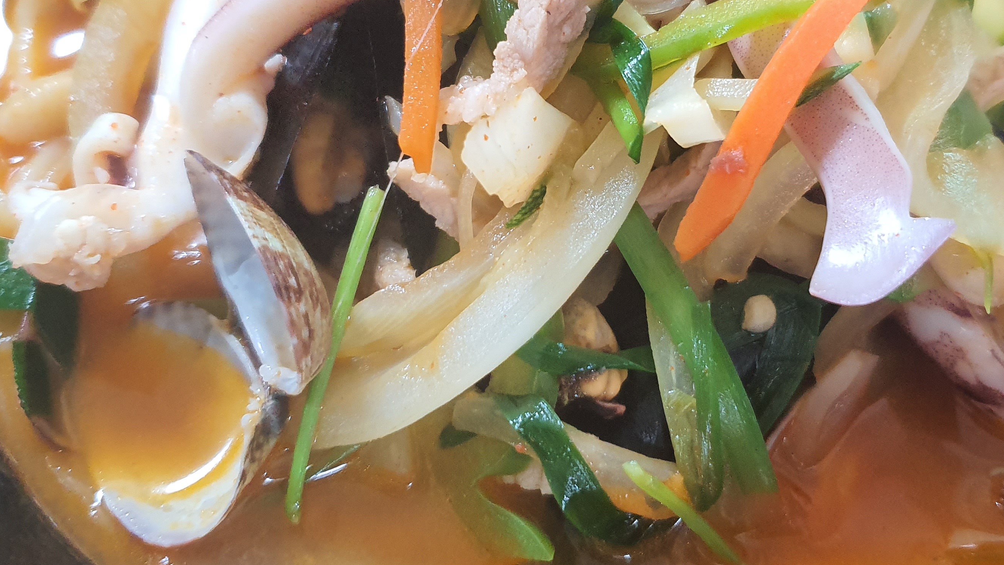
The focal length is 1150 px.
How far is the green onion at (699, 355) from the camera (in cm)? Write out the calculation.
Endpoints: (632, 208), (718, 495)
Physical span ≈ 3.7 cm
Span in pixels = √((718 − 632)² + (495 − 208)²) = 300 px
Distance from the camera = focal length × physical span ÷ span in pixels = 1150 × 3.7 ÷ 300 = 14.2 cm
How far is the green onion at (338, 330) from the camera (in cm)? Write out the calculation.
Endpoints: (376, 186), (287, 515)
Physical span ≈ 4.2 cm
Span in pixels = √((376 − 287)² + (515 − 186)²) = 341 px
Distance from the camera = focal length × physical span ÷ span in pixels = 1150 × 4.2 ÷ 341 = 14.2 cm
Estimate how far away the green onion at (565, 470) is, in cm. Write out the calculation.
Endpoints: (498, 395), (632, 546)
Physical span ≈ 2.5 cm
Span in pixels = √((632 − 498)² + (546 − 395)²) = 202 px
Distance from the camera = focal length × physical span ÷ span in pixels = 1150 × 2.5 ÷ 202 = 14.2 cm
